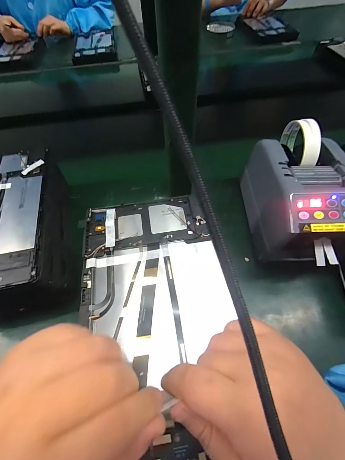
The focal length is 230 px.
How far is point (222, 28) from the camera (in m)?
0.900
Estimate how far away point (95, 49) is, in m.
0.848
